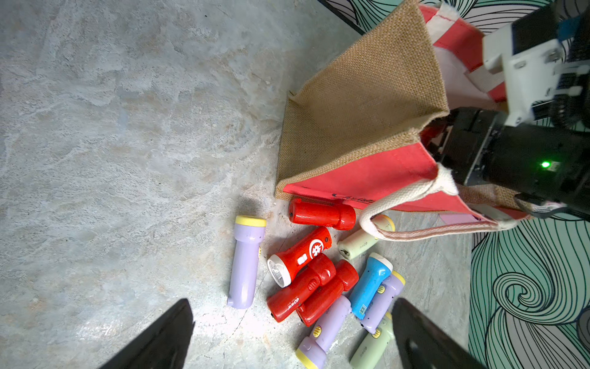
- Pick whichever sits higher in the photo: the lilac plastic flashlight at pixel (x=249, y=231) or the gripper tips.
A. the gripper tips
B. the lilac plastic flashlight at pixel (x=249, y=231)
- B
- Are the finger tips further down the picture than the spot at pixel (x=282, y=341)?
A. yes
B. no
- B
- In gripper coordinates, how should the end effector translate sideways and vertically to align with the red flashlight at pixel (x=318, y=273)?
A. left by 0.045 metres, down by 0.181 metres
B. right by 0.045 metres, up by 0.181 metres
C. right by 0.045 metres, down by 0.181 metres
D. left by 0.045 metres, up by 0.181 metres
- C
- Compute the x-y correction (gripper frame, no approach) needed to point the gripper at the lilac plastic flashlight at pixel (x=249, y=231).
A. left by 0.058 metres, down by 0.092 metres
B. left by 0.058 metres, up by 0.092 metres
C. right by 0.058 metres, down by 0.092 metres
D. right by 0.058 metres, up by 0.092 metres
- A
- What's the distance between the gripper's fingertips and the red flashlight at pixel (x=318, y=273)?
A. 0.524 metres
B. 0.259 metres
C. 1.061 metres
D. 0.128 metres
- B
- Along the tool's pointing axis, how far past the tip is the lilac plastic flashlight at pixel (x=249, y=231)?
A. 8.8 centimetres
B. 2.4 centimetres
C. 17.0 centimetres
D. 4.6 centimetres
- C
